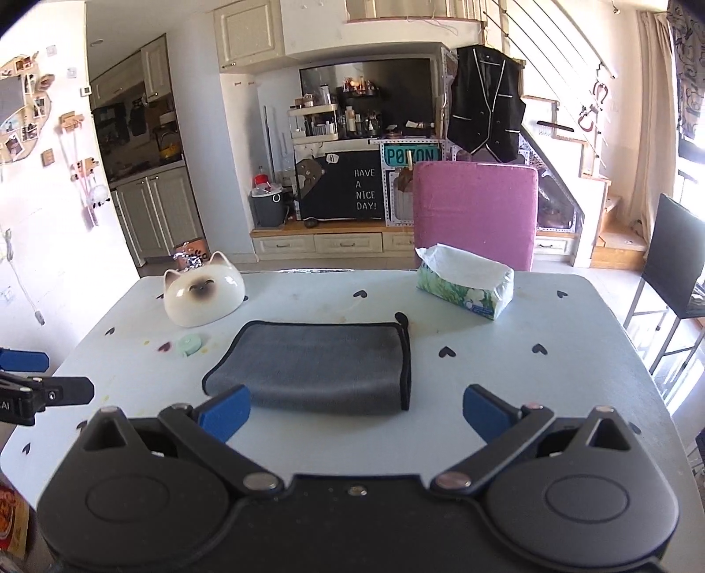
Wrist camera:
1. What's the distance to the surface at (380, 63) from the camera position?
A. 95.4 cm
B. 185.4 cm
B
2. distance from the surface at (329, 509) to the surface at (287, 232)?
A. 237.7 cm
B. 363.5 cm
A
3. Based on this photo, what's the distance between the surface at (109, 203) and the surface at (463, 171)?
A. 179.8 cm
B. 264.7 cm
A
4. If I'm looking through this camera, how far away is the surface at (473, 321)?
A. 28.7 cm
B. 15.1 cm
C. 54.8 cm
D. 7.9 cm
C
